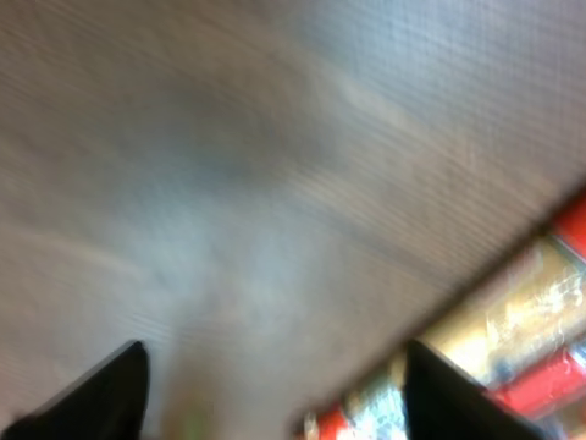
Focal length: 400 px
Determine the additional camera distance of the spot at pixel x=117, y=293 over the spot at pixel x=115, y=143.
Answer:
around 1.9in
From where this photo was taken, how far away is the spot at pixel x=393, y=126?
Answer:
around 8.3in
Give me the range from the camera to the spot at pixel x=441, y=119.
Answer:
around 8.2in
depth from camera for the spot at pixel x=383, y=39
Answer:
around 7.5in
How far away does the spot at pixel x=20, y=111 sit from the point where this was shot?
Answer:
around 8.0in
